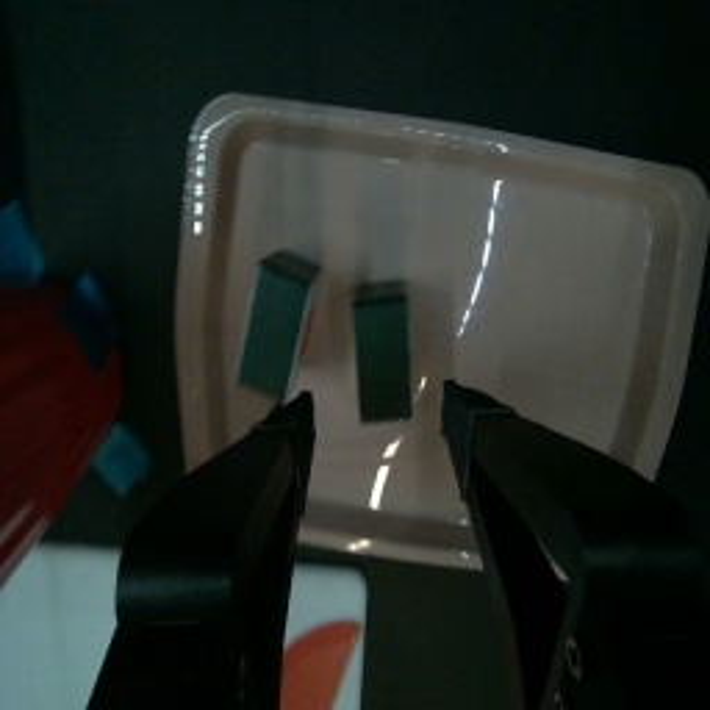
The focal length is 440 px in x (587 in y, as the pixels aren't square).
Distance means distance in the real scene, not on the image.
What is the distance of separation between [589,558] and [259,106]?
19.3 cm

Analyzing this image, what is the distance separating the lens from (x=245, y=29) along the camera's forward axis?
200 millimetres

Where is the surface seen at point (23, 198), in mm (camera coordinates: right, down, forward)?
(-174, -61, 223)

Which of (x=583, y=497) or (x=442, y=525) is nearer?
(x=583, y=497)

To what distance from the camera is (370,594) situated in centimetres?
24.8

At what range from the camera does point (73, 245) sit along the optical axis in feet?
0.739

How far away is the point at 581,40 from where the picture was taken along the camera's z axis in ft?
0.625

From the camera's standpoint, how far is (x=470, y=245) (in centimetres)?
21.0

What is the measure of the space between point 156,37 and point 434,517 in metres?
0.228

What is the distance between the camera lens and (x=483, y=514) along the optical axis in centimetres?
11.6

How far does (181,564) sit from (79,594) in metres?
0.234

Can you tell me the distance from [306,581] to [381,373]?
11.0cm

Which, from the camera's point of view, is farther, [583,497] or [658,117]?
[658,117]

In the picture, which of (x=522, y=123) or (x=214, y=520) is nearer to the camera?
(x=214, y=520)

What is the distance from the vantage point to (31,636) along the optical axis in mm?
255

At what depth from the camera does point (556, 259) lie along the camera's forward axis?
208mm

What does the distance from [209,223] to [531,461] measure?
180 millimetres

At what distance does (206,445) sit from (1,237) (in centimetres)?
13.3

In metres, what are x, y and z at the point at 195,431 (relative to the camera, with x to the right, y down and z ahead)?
(-0.088, 0.031, 0.235)

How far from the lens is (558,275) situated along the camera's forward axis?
21.0 cm

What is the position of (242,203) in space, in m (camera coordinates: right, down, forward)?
(-0.057, -0.057, 0.216)
